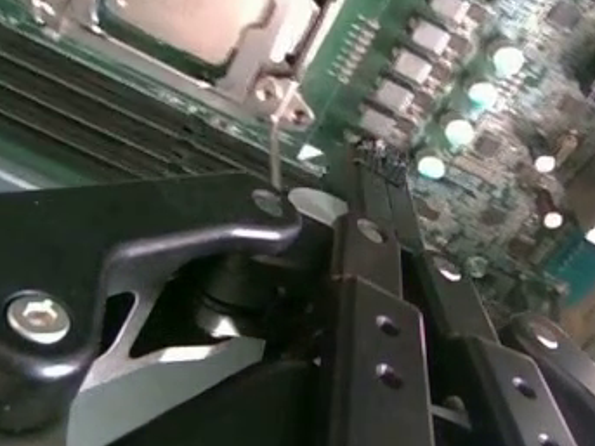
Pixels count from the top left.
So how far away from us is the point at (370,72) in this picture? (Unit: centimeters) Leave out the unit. 21.2
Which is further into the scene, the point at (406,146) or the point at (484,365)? point at (406,146)
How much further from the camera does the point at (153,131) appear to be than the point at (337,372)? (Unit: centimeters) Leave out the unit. 14.8
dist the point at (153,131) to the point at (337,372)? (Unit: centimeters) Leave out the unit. 16.4
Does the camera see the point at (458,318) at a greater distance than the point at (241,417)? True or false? true
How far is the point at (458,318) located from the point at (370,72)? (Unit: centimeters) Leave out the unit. 11.9
